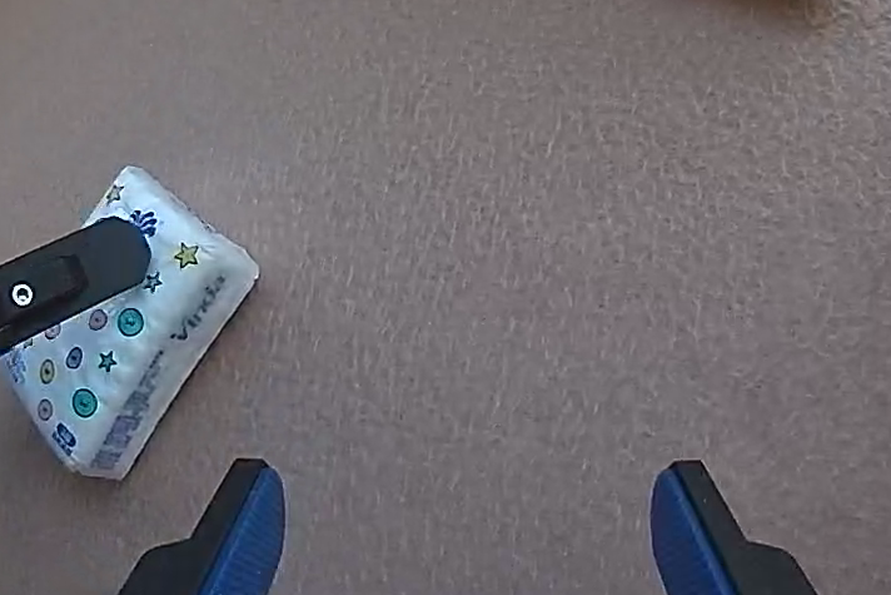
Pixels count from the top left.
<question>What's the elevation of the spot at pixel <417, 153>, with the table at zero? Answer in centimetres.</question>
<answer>around 0.0 centimeters</answer>
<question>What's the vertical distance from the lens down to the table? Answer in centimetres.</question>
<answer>around 16.2 centimeters</answer>
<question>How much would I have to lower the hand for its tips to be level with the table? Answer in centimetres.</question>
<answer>around 3.7 centimeters</answer>
